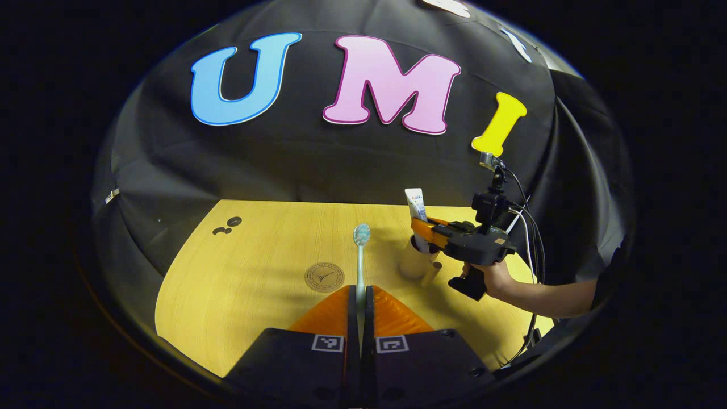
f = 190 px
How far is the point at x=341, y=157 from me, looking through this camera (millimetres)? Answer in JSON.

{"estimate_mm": 510}

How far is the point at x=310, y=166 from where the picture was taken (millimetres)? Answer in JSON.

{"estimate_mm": 516}

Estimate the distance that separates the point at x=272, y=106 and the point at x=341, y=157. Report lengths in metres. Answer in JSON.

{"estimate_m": 0.261}

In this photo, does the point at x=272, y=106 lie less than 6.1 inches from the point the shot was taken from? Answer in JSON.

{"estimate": false}

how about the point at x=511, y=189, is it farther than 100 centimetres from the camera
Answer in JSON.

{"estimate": false}

